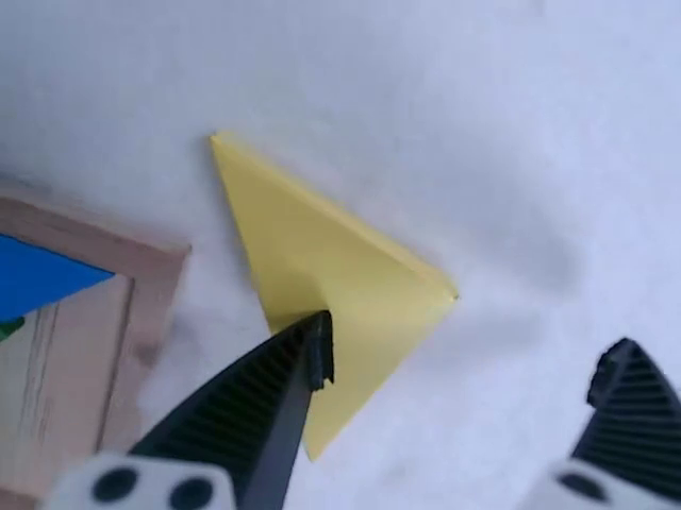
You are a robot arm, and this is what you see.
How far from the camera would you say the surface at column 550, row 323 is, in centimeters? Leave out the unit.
12.1

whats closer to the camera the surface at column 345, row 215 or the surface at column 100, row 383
surface at column 345, row 215

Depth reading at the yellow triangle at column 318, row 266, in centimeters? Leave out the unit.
11.1

